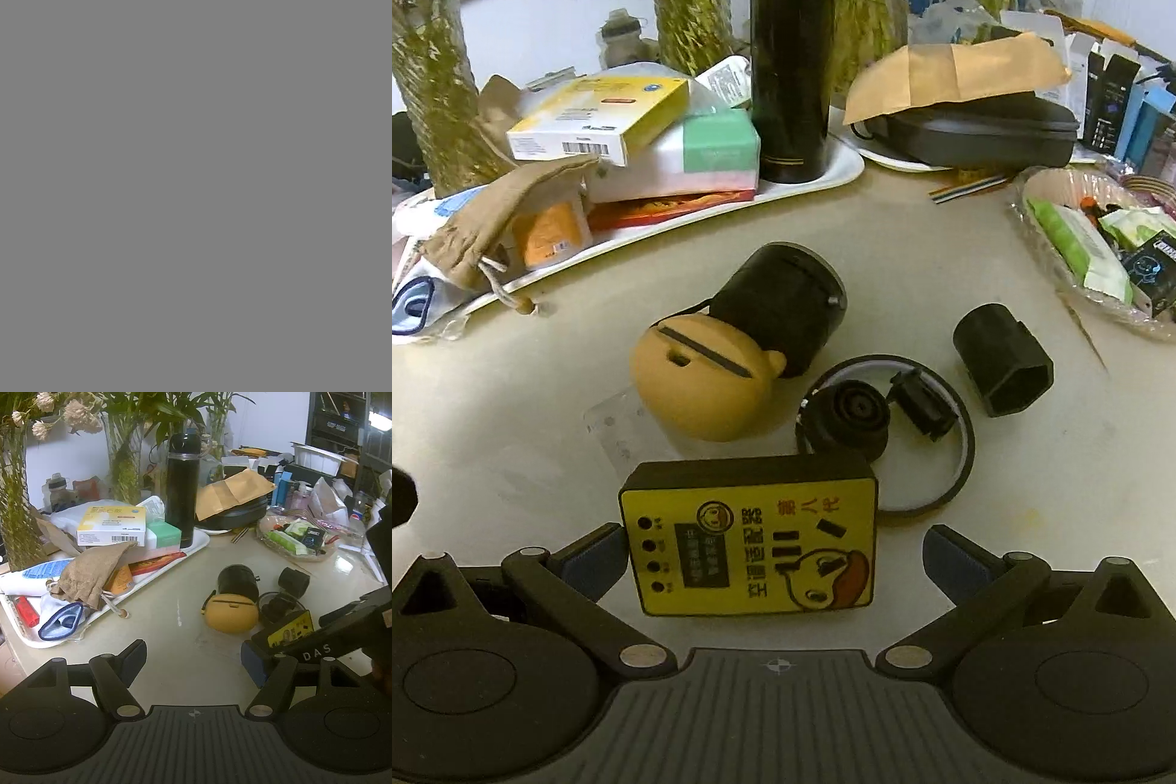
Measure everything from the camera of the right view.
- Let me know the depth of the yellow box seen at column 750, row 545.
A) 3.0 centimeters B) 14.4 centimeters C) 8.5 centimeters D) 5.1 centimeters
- B
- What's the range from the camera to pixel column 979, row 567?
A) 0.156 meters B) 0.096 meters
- B
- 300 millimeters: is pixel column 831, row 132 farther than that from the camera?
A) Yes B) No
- A
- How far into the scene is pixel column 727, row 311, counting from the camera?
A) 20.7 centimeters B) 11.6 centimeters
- A
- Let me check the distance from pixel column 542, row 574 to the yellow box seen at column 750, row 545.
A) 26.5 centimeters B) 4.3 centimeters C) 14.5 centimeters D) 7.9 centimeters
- D
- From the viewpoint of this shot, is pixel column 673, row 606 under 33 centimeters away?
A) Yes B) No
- A
